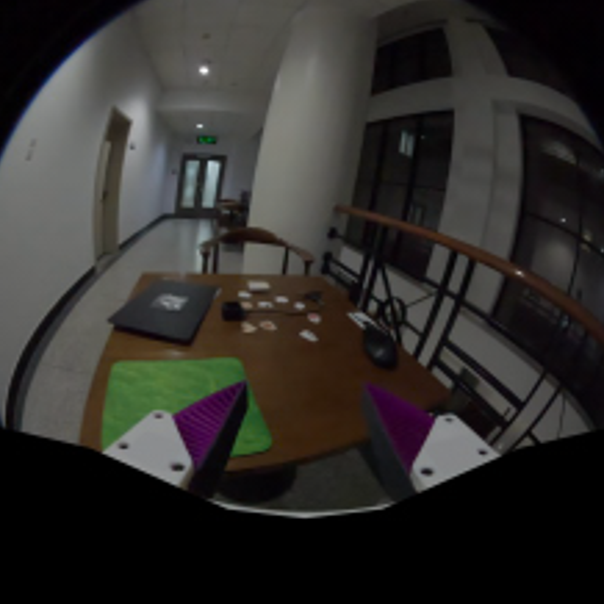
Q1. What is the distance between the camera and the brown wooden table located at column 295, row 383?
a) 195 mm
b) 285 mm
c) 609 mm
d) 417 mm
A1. d)

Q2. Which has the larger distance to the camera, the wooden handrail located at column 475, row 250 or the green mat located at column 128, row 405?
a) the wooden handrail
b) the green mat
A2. a)

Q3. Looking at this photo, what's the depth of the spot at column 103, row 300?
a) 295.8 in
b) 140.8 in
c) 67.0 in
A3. c)

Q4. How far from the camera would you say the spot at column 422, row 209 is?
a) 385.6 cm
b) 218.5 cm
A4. a)

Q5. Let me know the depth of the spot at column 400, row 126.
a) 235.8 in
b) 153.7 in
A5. b)

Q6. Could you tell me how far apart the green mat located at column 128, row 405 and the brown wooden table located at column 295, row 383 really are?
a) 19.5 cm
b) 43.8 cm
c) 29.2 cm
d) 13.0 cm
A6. c)

